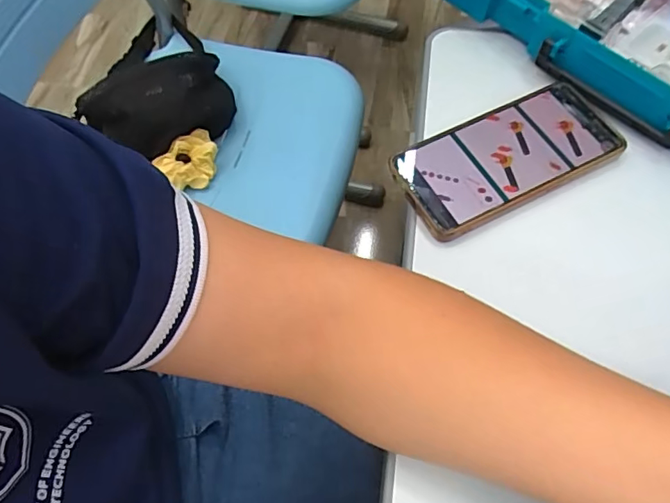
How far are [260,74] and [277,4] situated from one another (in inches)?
6.32

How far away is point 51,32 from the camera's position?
707 millimetres

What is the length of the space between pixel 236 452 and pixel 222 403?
0.039 metres

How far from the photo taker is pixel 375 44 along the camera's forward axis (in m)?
1.239

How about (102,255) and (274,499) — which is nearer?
(102,255)

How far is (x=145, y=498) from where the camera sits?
11.86 inches

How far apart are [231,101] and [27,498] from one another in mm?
606

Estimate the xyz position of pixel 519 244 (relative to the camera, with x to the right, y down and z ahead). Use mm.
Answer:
(127, -5, 350)

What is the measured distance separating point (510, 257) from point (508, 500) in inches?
6.07

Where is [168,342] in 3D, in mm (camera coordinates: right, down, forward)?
(-73, 40, 224)

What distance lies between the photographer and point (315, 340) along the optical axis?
9.84 inches

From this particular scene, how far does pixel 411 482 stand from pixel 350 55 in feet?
3.853

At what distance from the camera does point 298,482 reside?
411mm

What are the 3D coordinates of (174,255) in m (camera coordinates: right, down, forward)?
(-0.067, 0.002, 0.214)

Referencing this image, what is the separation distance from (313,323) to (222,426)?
19.8cm

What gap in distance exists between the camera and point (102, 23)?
1.195 meters

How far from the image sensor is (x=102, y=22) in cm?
119.0

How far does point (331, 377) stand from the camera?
0.250 metres

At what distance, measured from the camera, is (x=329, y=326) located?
0.823 ft

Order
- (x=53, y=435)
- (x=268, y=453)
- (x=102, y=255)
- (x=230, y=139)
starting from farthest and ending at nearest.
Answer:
(x=230, y=139)
(x=268, y=453)
(x=53, y=435)
(x=102, y=255)

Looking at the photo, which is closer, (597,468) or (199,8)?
(597,468)

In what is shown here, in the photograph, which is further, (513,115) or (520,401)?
(513,115)

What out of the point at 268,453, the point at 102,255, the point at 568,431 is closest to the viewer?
the point at 102,255
